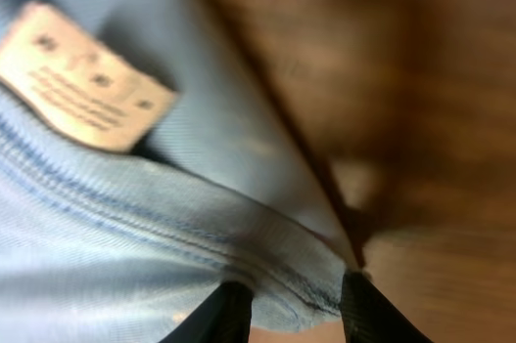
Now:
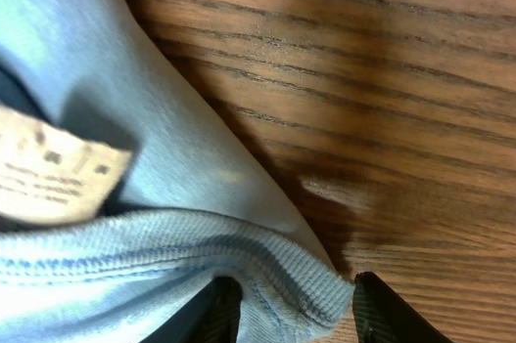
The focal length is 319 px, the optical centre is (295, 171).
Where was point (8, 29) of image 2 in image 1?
out of view
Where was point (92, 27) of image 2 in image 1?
out of view
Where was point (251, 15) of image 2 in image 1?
out of view
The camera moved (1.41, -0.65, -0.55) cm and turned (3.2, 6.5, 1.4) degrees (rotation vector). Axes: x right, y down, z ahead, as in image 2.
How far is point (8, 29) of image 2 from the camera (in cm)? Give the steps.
Match in image 1: out of view, so can't triangulate
Estimated depth ≈ 8.0 cm
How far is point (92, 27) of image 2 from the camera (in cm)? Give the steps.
Match in image 1: out of view, so can't triangulate
Estimated depth ≈ 7.8 cm
